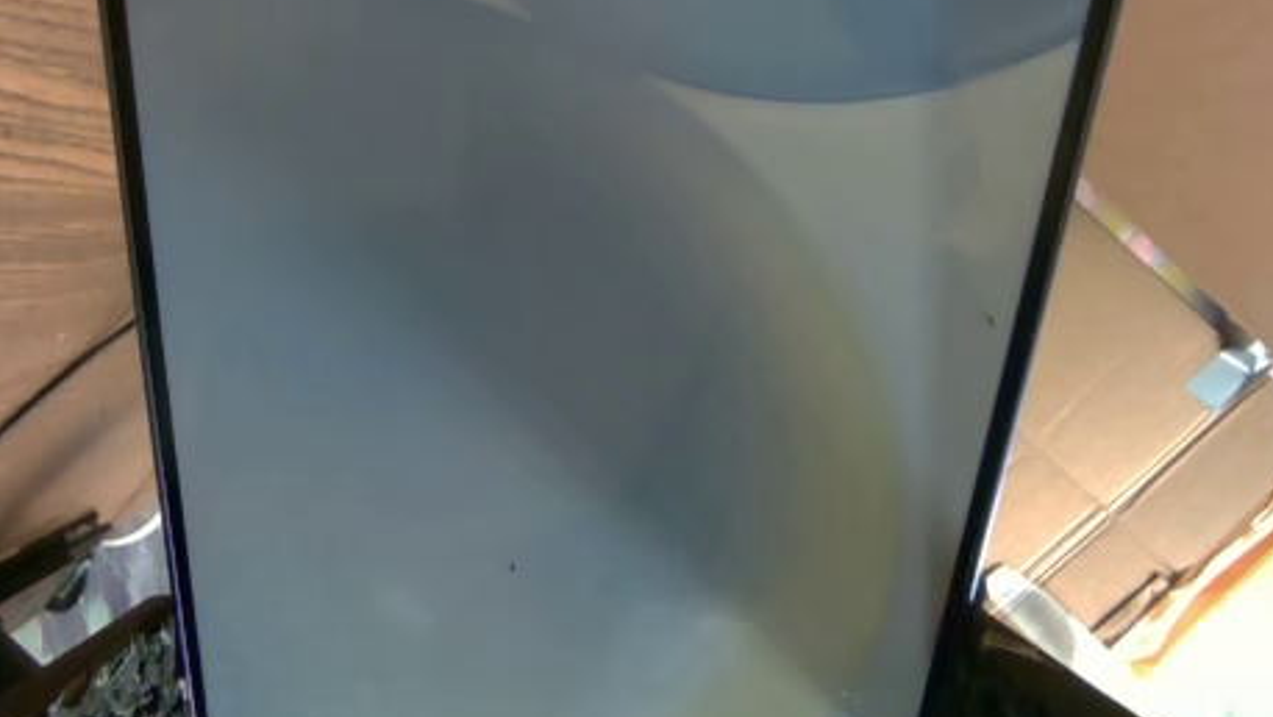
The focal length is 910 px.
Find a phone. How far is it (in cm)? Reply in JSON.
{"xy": [604, 98], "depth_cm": 6.9}
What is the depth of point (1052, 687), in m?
0.073
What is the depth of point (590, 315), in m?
0.075
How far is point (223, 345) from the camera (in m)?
0.078
